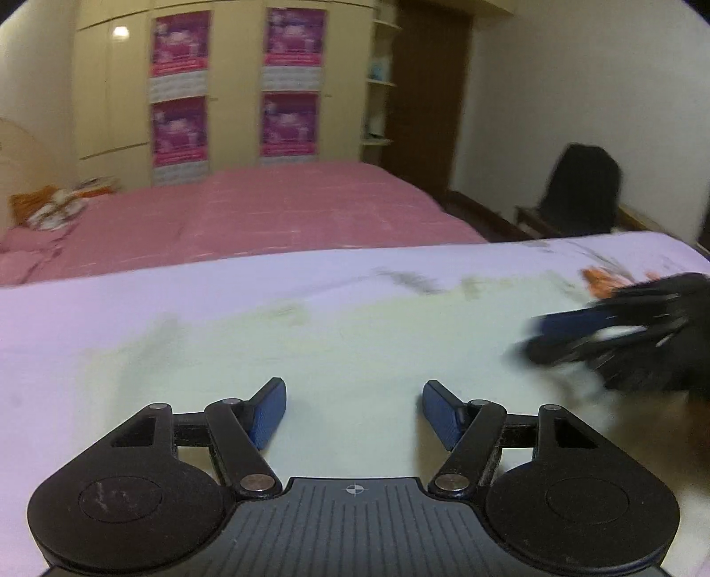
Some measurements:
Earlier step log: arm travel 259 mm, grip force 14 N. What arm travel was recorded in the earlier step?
259 mm

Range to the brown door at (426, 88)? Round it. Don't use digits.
eight feet

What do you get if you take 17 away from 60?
Taking 17 away from 60 leaves 43.

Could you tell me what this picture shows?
A black gripper faces a pale cloth on a lilac sheet, with a second dark gripper at the right and a pink bed, cupboards and a chair in the room behind.

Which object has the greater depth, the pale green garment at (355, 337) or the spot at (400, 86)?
the spot at (400, 86)

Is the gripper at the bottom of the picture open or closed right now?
It's open.

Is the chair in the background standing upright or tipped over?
Standing upright.

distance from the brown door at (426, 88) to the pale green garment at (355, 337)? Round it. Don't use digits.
ten feet

